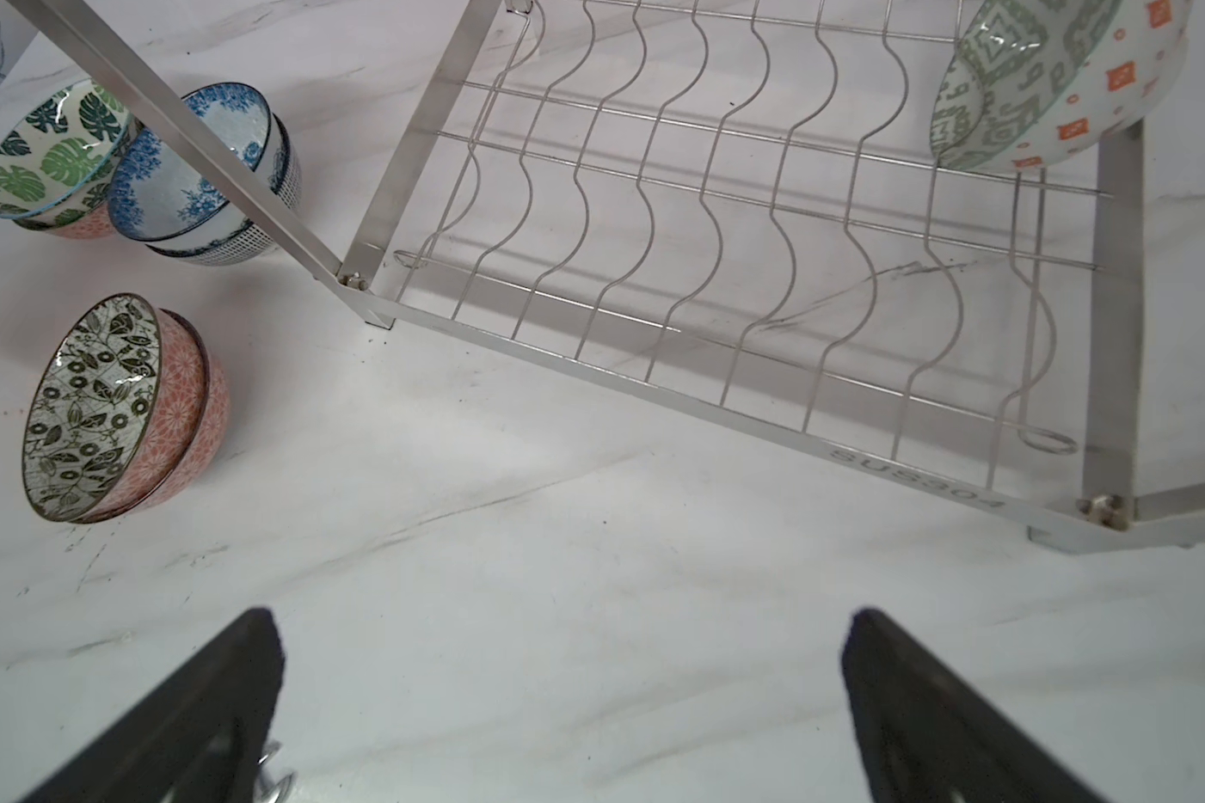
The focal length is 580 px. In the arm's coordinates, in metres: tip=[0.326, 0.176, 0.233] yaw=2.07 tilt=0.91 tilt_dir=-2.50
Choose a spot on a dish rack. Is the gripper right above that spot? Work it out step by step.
Dish rack: at (667, 207)
Where the gripper would land: (643, 621)
Gap right in the image: about 0.028 m
Gap up in the image: about 0.221 m
Image right, in the arm's axes = (cos(yaw), sin(yaw)) = (cos(2.07), sin(2.07)) = (-0.479, 0.878)
Image up, in the arm's axes = (-sin(yaw), cos(yaw)) = (-0.878, -0.479)
Move = gap right * image right + gap up * image up = 0.028 * (-0.479, 0.878) + 0.221 * (-0.878, -0.479) = (-0.207, -0.081) m
New position = tip + move = (0.326, 0.176) + (-0.207, -0.081) = (0.119, 0.095) m
Distance to move = sqrt((-0.207)^2 + (-0.081)^2) = 0.222 m
Lined up (within 0.02 m)? 0.222 >= 0.02, so no
